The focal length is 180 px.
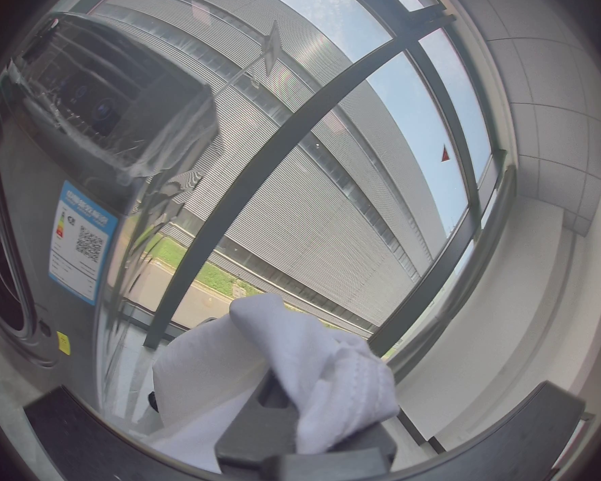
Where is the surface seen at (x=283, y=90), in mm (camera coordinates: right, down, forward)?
(-64, -561, 538)

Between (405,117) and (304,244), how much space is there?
0.893m

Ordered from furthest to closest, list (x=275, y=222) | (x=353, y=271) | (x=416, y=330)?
(x=416, y=330), (x=353, y=271), (x=275, y=222)

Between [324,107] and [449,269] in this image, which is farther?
[449,269]

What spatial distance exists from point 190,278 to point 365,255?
0.837 m

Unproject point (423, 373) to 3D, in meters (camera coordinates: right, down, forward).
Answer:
(1.196, 1.274, 1.204)

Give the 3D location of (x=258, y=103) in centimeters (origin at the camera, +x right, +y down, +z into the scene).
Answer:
(-15.0, -49.4, 52.8)

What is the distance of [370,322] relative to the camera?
1.163 m

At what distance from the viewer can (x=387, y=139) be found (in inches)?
30.26

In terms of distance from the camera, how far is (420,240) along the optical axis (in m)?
1.103

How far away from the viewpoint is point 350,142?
0.709 m

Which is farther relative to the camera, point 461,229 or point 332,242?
point 461,229

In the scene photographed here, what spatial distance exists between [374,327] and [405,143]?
1272 mm

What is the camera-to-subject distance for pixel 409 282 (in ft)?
3.975

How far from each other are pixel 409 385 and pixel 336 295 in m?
1.437

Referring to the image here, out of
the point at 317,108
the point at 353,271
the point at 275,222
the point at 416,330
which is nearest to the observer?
the point at 317,108

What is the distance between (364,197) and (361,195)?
23 mm

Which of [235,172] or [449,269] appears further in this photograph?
[449,269]

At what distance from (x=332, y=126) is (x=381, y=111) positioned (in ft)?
1.034

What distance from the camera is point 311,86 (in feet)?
1.838

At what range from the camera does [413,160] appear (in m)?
0.867

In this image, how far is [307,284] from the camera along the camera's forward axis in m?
0.833

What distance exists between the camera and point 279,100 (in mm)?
547
